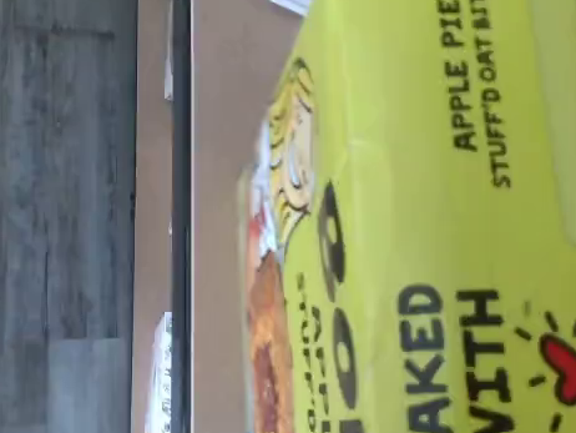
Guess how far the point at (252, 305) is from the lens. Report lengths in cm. 24.2
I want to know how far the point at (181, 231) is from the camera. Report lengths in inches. 11.9
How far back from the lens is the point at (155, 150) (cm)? 95.4
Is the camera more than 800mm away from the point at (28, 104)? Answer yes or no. Yes
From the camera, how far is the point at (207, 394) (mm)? 259
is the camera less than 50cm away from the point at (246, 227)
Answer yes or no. Yes
